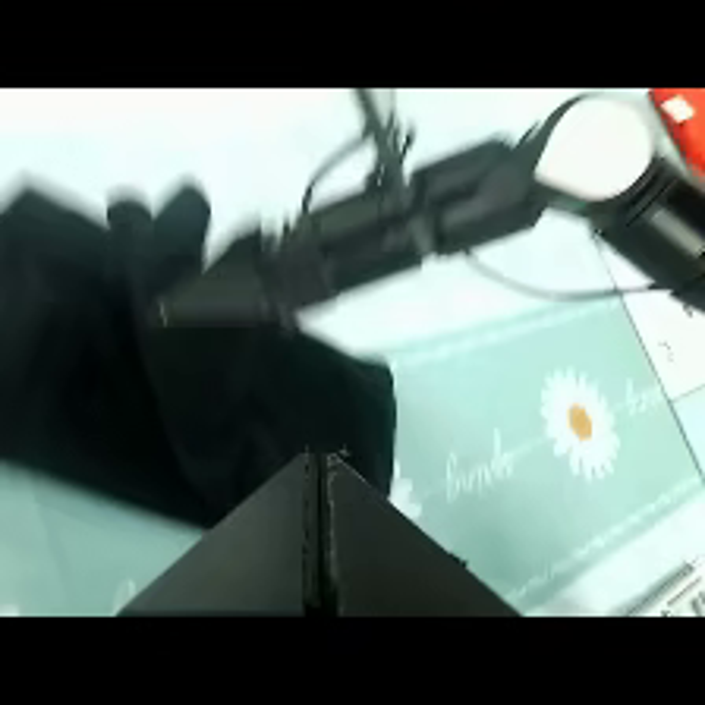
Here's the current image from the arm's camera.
Q1. I'm trying to tell which is farther from the camera, the spot at pixel (162,203) or the spot at pixel (127,432). Answer in a sentence.
A1. I think the spot at pixel (162,203).

Q2. Tell me which of the spot at pixel (687,423) and the spot at pixel (70,473) sits nearer to the lens. Tell me briefly.
A2. The spot at pixel (70,473), by the look of it.

Q3. How far is the spot at pixel (70,473) located from the spot at pixel (36,407)? Roughly is fine. Answer in a sentence.
A3. It's about 2 in.

Q4. Work out how far the spot at pixel (561,435) is from the camera's viewpoint. Roughly is fine. Answer in a sentence.
A4. The spot at pixel (561,435) sits about 30 in away.

Q5. Give me the direct distance from the spot at pixel (561,435) to the spot at pixel (162,203). Roughly is fine. Tell me briefly.
A5. About 18 in apart.

Q6. Depth of the spot at pixel (36,407) from the viewer? Roughly is fine. Answer in a sentence.
A6. The depth is 19 in.

Q7. Estimate the camera's range to the spot at pixel (539,420). Roughly is fine. Tell me briefly.
A7. Depth: 29 in.

